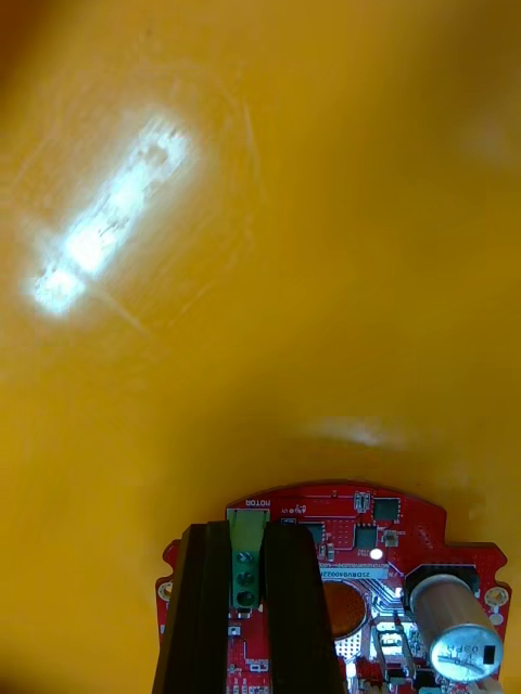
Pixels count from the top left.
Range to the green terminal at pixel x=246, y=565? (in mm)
100 millimeters
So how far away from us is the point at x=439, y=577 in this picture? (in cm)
10.8 centimeters
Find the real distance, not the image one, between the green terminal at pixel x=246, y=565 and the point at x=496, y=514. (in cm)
7.0 centimeters
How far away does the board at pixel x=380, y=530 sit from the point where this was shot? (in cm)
10.9 centimeters
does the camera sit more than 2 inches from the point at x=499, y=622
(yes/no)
yes
